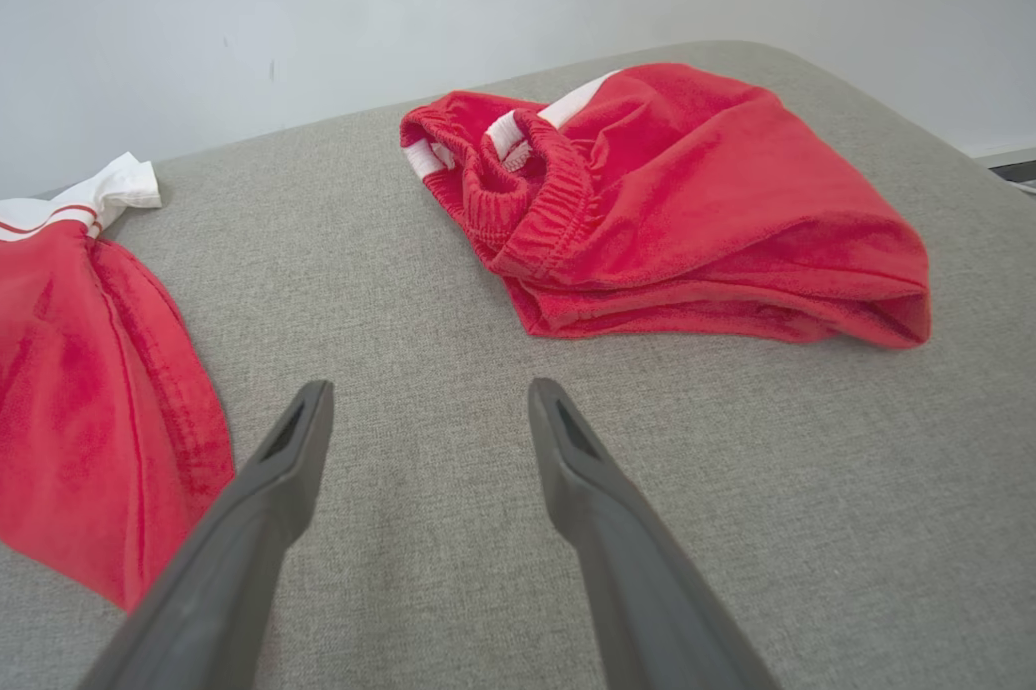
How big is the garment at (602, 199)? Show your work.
Physical size ≈ 17.0 cm
Edges: (433, 194), (893, 209)
Size in pixels = √((893 − 433)² + (209 − 194)²) = 460 px
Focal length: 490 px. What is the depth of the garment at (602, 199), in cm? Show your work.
Depth = focal length × physical size ÷ size in pixels = 490 × 17.0 ÷ 460 = 18.1 cm
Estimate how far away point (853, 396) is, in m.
0.161
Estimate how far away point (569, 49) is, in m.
0.503
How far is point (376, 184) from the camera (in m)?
0.274
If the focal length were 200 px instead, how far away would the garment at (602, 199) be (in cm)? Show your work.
Depth = focal length × physical size ÷ size in pixels = 200 × 17.0 ÷ 460 = 7.4 cm
